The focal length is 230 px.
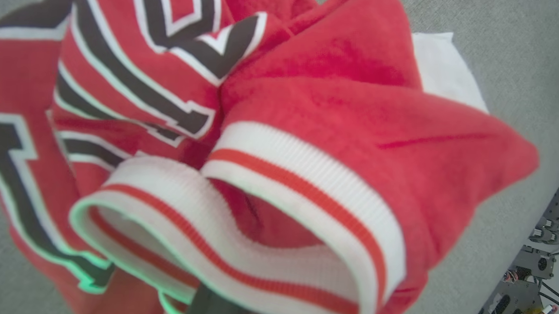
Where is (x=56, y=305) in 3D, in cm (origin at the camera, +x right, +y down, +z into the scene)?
(-10.2, 6.9, 10.3)

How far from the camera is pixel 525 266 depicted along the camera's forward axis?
0.414 metres

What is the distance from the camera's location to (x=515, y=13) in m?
0.147

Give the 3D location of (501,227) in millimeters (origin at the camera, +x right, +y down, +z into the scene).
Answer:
(167, 54, 170)

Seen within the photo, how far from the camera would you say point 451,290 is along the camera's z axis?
156 millimetres

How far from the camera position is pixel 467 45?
138 millimetres

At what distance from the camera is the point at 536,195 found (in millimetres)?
184

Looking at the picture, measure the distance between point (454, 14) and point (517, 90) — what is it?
0.228 ft

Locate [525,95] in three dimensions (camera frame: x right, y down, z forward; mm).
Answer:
(170, -42, 150)

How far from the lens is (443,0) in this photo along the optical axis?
0.445 feet

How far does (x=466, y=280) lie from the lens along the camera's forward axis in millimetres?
161

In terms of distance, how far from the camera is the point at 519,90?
0.486ft

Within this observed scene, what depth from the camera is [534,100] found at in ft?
0.500

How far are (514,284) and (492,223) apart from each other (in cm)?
44.4
